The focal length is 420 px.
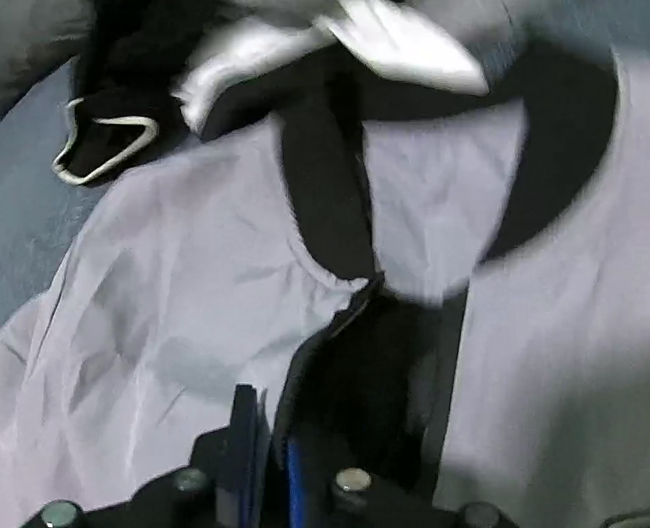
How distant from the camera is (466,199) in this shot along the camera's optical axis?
0.185 m

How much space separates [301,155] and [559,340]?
150 mm

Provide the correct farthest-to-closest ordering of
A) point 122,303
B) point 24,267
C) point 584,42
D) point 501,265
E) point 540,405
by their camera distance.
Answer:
point 24,267, point 584,42, point 122,303, point 501,265, point 540,405

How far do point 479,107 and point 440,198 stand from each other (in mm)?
63

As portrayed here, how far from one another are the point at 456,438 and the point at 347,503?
0.076 m

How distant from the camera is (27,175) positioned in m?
0.433

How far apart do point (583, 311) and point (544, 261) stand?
0.089 feet

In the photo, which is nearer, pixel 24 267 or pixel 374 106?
pixel 374 106

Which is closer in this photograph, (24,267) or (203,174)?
(203,174)

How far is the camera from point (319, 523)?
68 mm

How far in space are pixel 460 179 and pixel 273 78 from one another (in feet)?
0.443

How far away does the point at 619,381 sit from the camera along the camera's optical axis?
119 mm

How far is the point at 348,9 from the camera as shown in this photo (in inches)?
10.02

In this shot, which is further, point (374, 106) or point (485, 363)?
point (374, 106)

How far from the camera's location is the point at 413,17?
0.255m

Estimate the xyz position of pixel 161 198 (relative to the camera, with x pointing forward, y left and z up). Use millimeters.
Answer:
(217, 88, 37)

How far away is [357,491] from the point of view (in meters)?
0.074

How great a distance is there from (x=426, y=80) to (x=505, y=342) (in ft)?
0.521

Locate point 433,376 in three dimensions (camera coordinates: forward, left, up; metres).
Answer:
(0.151, -0.041, -0.041)

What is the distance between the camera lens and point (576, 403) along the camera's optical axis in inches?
4.82

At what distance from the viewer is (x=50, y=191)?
37.2 cm

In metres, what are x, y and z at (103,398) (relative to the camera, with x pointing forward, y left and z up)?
(0.171, 0.103, -0.063)

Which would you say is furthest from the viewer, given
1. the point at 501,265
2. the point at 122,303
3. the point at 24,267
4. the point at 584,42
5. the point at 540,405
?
the point at 24,267
